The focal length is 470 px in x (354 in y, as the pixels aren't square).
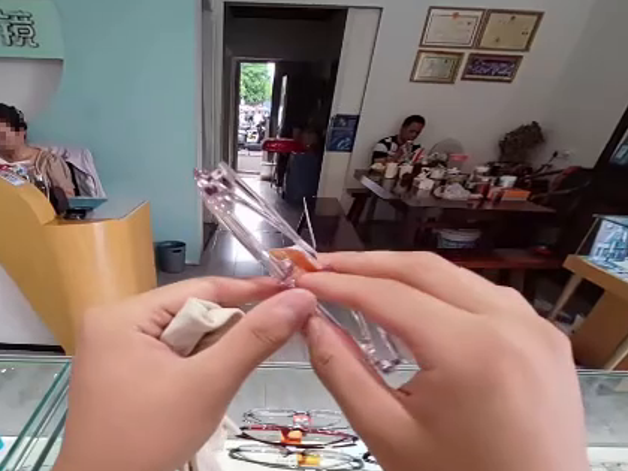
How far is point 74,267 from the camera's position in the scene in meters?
1.882

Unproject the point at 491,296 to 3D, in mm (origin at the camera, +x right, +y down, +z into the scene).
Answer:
(60, 29, 171)

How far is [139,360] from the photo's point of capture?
158mm

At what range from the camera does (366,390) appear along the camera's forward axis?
0.160m

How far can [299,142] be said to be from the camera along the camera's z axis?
652.9 cm

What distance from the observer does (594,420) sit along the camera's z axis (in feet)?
2.930

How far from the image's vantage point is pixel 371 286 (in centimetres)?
17.8

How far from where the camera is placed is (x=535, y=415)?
0.138 meters

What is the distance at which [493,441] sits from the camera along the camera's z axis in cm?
13.3

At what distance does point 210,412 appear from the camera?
0.157 meters
